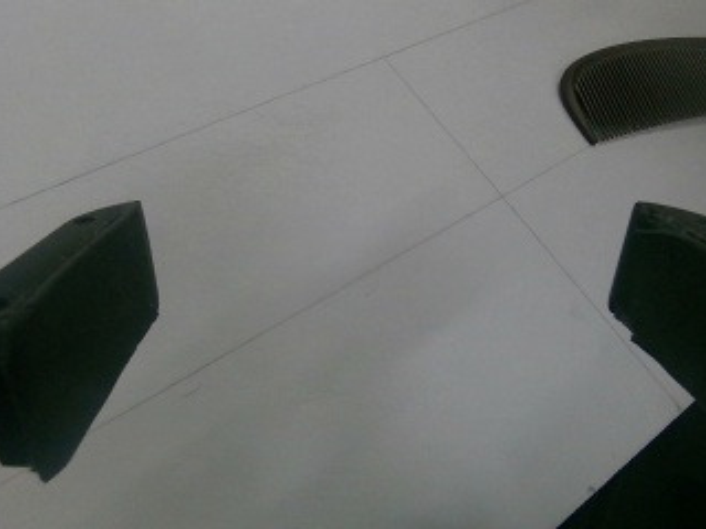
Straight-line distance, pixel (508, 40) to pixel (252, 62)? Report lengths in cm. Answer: around 13.5 centimeters
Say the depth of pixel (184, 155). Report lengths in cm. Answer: around 19.9 centimeters
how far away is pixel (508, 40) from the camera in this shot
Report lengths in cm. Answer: around 25.3 centimeters
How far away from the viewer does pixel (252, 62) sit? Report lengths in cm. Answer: around 22.5 centimeters
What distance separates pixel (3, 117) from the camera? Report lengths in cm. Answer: around 19.5 centimeters
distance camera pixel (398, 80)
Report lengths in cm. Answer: around 23.2 centimeters
